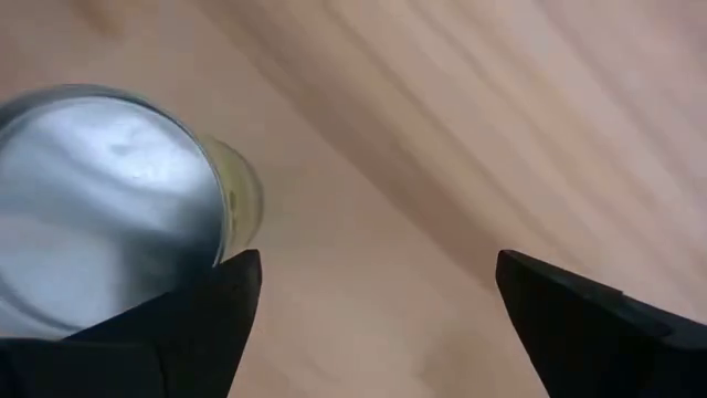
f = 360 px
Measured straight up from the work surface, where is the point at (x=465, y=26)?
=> 0 mm
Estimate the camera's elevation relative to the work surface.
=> 196 mm
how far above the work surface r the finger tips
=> 91 mm
